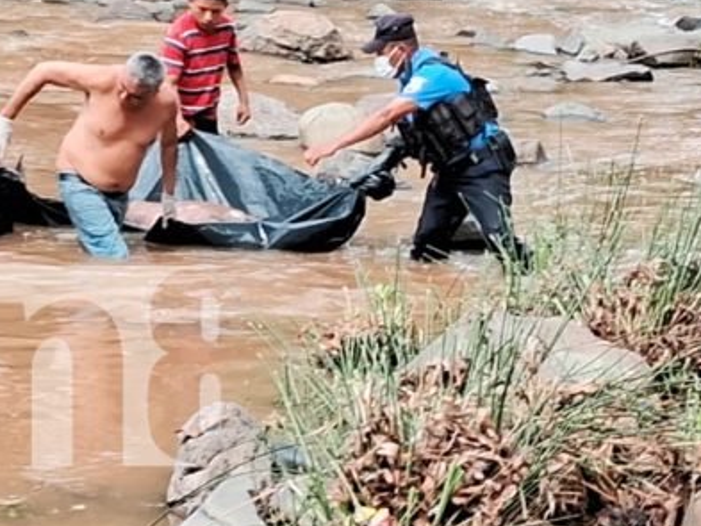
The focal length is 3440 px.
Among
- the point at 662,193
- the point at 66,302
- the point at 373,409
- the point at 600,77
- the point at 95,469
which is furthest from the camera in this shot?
the point at 600,77

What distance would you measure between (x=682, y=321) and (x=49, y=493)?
2168 millimetres

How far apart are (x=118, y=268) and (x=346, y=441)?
593 cm

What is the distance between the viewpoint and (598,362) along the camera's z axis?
920 cm

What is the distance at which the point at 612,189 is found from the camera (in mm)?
15047

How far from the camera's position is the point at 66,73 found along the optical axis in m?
14.2

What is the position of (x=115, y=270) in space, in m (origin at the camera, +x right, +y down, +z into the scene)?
(-0.95, 0.03, 13.92)

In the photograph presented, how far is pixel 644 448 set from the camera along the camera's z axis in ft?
27.5

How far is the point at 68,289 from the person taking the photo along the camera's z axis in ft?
43.5

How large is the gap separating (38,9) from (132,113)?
15506 mm

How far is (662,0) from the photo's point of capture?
108 feet

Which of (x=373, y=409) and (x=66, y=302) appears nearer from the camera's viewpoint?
(x=373, y=409)

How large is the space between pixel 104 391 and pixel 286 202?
439 cm

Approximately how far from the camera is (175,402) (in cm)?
1083

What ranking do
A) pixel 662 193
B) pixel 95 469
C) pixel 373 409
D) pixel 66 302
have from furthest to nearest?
pixel 662 193
pixel 66 302
pixel 95 469
pixel 373 409

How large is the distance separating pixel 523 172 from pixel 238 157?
343 centimetres

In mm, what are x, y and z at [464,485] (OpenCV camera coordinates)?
(259, 505, 7821)

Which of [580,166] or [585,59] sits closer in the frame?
[580,166]

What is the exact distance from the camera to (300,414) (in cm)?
889

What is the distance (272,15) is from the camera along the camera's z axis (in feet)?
87.4

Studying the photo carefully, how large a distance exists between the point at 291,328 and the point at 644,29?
15.4 meters

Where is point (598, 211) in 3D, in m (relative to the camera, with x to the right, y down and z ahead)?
(1.09, -0.23, 15.20)

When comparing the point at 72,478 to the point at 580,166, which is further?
the point at 580,166
